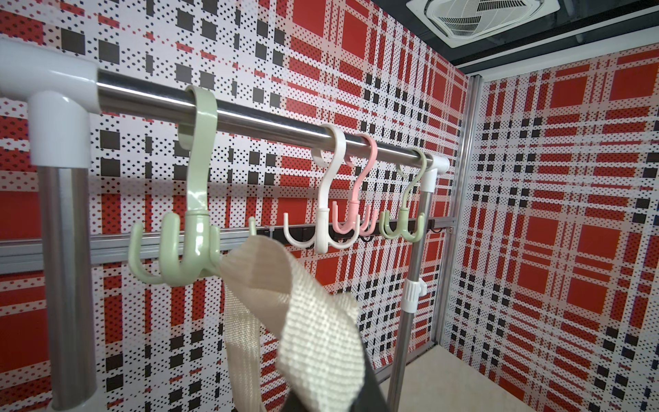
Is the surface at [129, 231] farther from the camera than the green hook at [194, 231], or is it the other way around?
surface at [129, 231]
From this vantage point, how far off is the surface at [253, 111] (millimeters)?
190
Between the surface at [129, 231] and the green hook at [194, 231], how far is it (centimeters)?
26.8
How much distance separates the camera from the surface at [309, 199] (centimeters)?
50.6
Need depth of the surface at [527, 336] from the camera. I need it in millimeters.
723
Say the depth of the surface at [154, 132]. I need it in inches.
12.9
